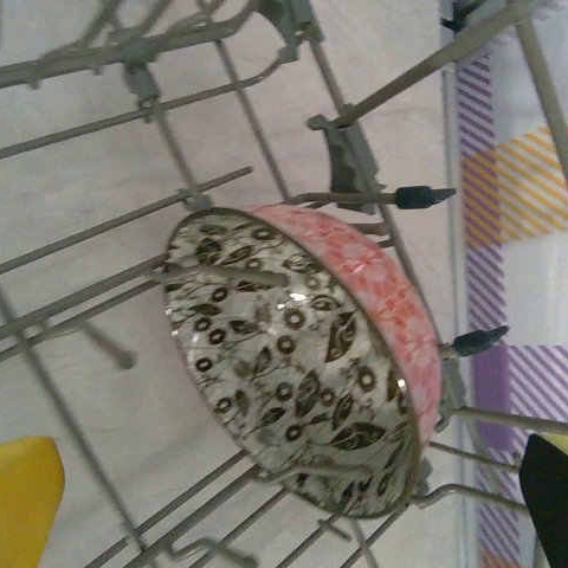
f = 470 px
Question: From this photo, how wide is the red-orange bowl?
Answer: About 10 cm

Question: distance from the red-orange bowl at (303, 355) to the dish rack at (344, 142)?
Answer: About 9 cm

